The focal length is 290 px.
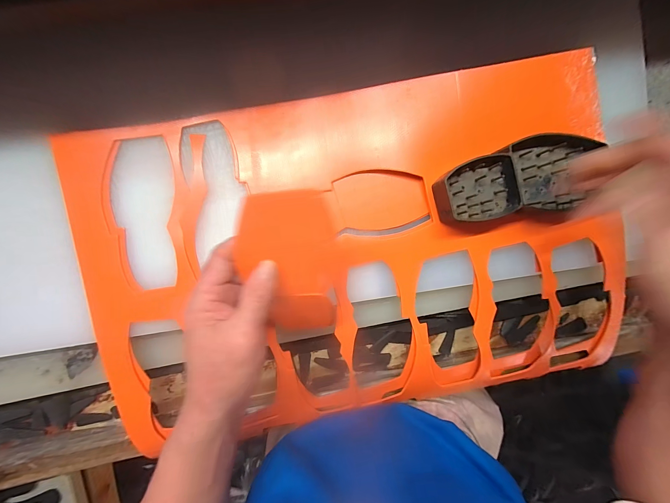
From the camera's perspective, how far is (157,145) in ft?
0.992

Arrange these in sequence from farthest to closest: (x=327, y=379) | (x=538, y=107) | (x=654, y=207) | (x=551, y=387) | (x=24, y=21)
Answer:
(x=551, y=387), (x=24, y=21), (x=327, y=379), (x=538, y=107), (x=654, y=207)

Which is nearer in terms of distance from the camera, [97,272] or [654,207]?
[654,207]

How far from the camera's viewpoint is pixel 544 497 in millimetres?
1192

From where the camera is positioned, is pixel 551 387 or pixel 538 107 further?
pixel 551 387

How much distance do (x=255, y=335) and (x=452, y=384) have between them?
274 mm

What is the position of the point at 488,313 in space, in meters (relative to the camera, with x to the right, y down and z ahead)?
(0.175, 0.071, 0.328)

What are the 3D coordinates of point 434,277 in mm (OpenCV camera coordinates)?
(114, 30, 329)

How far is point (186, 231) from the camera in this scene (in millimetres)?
308

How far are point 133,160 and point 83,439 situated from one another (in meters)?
0.353

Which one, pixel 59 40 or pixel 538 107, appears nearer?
pixel 538 107

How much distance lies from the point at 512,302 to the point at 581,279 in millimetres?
77

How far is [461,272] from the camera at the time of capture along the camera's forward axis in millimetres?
328

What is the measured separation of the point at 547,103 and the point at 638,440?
322 millimetres

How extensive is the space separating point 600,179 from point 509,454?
1.489 metres

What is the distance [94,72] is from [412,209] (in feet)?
2.489

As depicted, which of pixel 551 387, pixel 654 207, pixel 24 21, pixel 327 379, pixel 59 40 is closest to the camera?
pixel 654 207

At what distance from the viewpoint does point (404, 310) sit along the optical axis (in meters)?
0.323

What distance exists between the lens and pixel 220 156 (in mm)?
308

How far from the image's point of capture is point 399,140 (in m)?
0.304

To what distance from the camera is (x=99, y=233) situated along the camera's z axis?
0.986 ft

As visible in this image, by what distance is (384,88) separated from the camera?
302 mm

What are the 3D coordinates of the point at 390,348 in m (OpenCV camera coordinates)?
(0.075, 0.129, 0.385)
